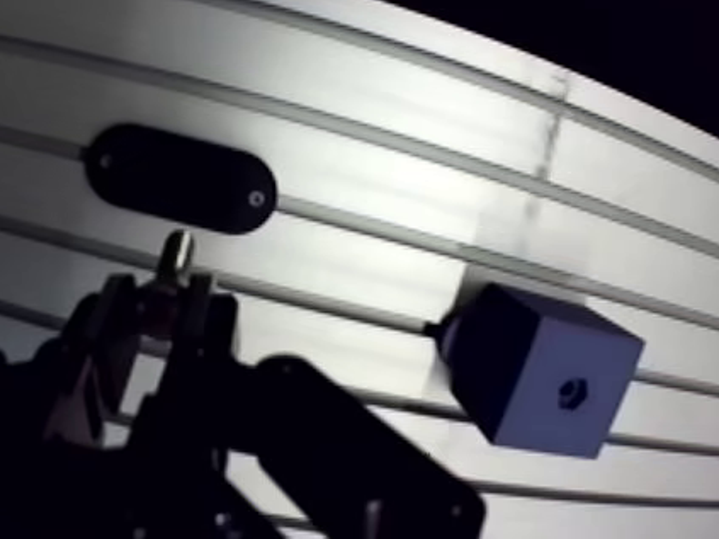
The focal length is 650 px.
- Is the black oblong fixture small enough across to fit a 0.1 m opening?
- Yes.
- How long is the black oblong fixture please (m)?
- 0.105 m.
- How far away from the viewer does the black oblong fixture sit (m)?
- 0.338 m.
